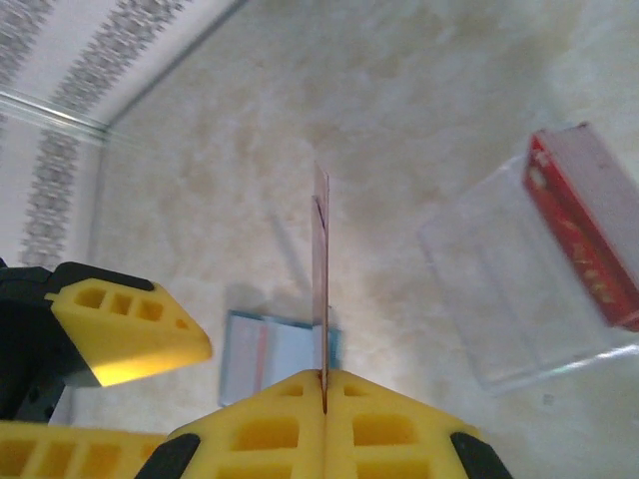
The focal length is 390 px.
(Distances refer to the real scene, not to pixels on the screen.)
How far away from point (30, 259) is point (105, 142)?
28.6cm

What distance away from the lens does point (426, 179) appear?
0.993 ft

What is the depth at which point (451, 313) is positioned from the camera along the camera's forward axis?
272mm

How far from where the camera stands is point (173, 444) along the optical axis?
61 millimetres

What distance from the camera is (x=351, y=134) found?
0.363 m

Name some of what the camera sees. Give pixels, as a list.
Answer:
- clear case (499, 300)

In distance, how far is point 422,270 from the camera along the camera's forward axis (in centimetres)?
29.2

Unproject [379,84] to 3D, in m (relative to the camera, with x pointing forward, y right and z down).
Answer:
(0.350, 0.054, -0.142)

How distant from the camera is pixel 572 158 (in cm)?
16.5

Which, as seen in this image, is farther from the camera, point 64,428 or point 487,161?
point 487,161

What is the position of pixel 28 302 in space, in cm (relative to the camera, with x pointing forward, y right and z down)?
(14.8, -11.1, 2.3)

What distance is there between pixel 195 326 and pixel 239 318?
0.264m

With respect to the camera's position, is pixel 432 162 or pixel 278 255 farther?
pixel 278 255

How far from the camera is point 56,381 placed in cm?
17.9

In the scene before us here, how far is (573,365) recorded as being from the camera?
0.719ft

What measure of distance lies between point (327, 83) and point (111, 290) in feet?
1.015

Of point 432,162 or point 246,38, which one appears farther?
point 246,38

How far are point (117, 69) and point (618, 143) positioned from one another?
0.776 meters
